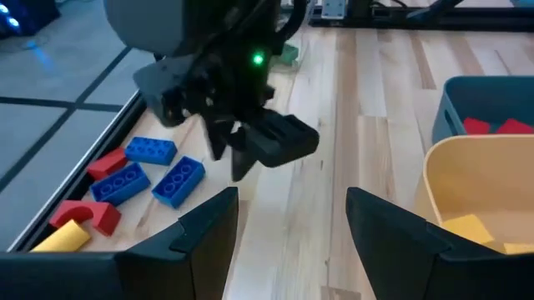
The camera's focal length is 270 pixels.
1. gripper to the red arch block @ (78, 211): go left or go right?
left
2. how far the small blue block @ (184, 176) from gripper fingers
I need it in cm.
26.4
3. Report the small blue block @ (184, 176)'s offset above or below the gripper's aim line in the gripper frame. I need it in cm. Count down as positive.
9.1
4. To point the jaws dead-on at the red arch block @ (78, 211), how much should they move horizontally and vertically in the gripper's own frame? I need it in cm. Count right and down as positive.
-23.8, 11.9
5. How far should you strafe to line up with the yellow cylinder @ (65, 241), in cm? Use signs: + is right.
-23.3
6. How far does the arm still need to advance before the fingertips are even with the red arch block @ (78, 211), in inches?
7.0
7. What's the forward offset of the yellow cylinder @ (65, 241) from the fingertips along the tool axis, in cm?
14.3
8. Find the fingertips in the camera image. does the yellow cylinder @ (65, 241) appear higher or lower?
lower
